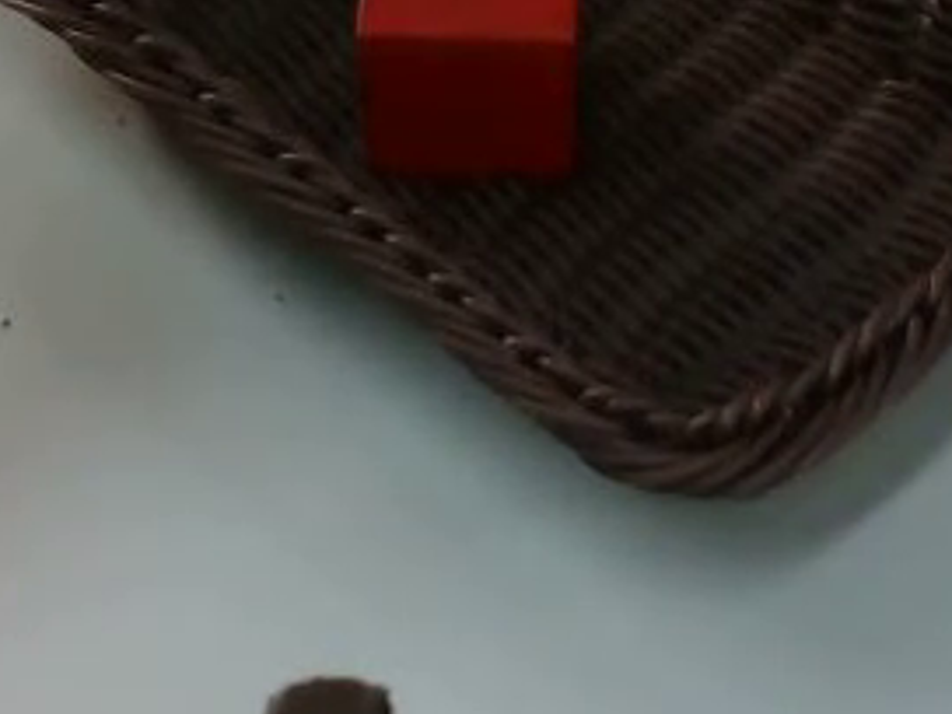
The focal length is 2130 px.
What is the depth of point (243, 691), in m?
0.434
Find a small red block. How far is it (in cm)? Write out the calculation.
Position in the image: (467, 26)
Edges: (358, 30), (575, 33)
Apparent size = sqrt((575 - 358)^2 + (33 - 30)^2) = 217 px
True size: about 4.9 cm
Depth = focal length * true size / apparent size = 2130 * 4.9 / 217 = 48.1 cm
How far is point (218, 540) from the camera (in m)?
0.458
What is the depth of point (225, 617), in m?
0.446
